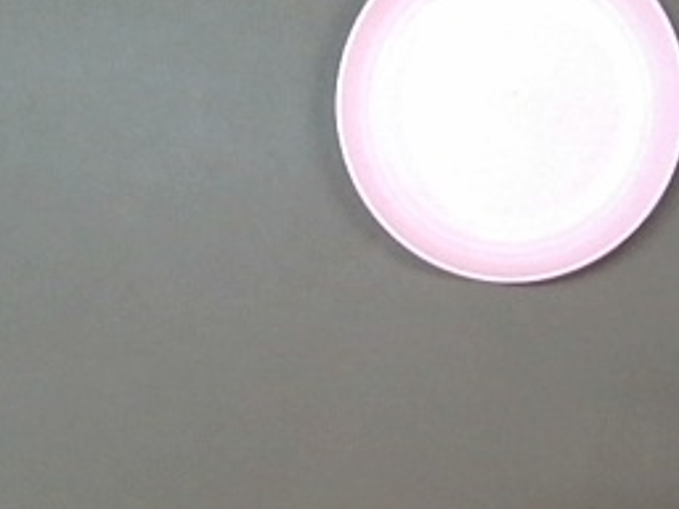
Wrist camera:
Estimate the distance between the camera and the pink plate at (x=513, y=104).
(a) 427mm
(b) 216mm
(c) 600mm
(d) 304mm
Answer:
c
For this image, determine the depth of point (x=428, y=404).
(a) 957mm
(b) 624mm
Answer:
b
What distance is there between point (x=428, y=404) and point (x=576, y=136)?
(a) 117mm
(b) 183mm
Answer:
b
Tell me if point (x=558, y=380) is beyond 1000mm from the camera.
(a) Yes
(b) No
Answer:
b
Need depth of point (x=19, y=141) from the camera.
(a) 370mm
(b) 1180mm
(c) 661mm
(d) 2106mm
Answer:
c
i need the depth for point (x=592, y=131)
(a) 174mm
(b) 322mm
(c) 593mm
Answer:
c
